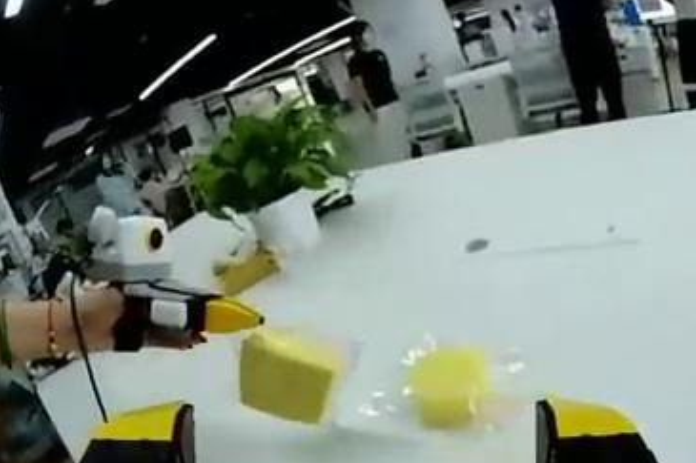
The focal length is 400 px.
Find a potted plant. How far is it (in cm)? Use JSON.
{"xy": [258, 172], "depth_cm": 75.8}
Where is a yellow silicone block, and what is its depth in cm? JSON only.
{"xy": [288, 370], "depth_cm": 31.6}
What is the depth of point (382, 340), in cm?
49.0
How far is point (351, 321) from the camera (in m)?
0.556
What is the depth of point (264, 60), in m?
5.104
